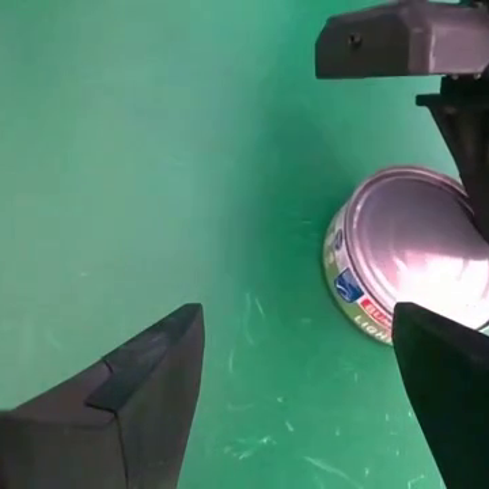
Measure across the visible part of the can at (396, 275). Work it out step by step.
Physical span ≈ 7.7 cm
Opposite edges: (345, 314), (471, 220)
Span in the image = √((471 - 345)² + (314 - 220)²) = 157 px
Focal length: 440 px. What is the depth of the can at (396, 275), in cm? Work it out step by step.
Distance = focal length × physical span / span in the image = 440 × 7.7 / 157 = 21.6 cm
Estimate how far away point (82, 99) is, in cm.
22.2
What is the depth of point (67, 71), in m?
0.23
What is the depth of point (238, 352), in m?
0.19
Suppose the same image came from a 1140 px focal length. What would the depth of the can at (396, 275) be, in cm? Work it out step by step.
Distance = focal length × physical span / span in the image = 1140 × 7.7 / 157 = 55.9 cm
